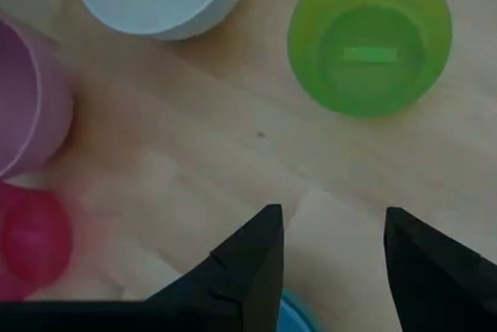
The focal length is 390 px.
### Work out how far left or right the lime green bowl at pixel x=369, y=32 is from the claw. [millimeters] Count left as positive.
-53

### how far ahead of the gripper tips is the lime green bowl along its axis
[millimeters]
251

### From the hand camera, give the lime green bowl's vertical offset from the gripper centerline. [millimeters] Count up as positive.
37

